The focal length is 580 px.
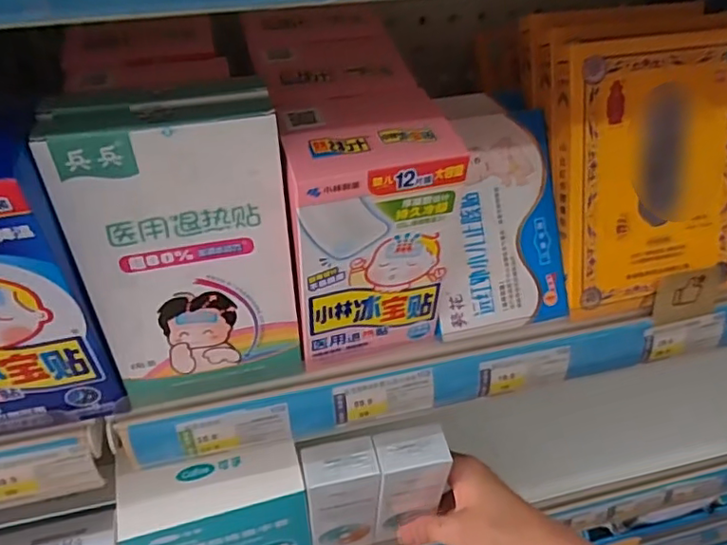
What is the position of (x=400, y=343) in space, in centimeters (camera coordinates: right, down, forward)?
(2.4, 4.5, 36.7)

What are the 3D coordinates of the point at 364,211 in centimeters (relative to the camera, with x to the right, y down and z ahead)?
(0.1, -3.0, 28.2)

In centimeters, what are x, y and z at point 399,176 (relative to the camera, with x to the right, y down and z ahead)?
(1.7, -4.5, 27.3)

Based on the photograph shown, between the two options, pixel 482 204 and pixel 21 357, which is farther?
pixel 482 204

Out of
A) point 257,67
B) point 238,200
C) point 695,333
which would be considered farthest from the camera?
point 695,333

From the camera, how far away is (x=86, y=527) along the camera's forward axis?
393 millimetres

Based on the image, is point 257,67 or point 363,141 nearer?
point 363,141

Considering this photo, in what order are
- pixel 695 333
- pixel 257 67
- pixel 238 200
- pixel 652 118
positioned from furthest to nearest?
pixel 695 333 > pixel 652 118 > pixel 257 67 > pixel 238 200

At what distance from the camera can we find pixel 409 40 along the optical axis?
1.517 feet

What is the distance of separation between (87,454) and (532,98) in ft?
1.163

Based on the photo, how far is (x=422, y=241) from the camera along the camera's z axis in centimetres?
31.1

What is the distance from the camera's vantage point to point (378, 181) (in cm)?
27.1

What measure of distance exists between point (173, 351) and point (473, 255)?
189 millimetres

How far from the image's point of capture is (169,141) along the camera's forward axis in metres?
0.249

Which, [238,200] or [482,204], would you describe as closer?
[238,200]

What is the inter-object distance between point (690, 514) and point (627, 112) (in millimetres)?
578

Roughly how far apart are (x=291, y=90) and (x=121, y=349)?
0.167m

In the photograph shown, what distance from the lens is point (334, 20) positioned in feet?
1.205

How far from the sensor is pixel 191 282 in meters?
0.297

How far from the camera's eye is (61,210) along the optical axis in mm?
256

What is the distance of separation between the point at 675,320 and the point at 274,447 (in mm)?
293

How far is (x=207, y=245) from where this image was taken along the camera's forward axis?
0.288m

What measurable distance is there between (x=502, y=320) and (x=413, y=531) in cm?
18.9
